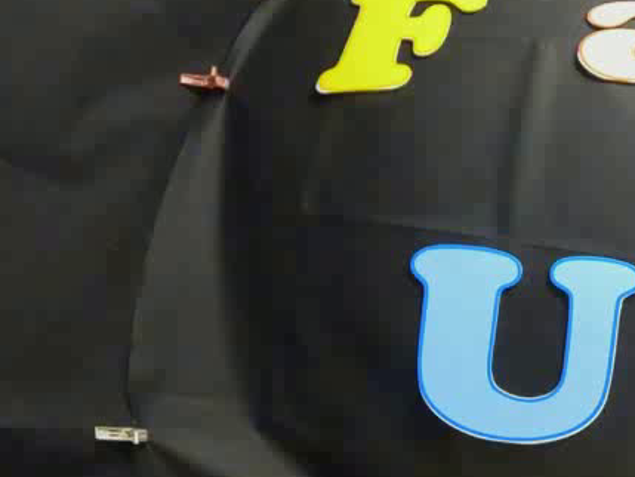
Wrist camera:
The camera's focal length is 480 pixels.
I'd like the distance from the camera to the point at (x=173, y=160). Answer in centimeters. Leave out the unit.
99.6
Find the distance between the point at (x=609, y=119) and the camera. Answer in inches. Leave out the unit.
24.3
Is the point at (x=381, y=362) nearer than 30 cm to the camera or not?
no
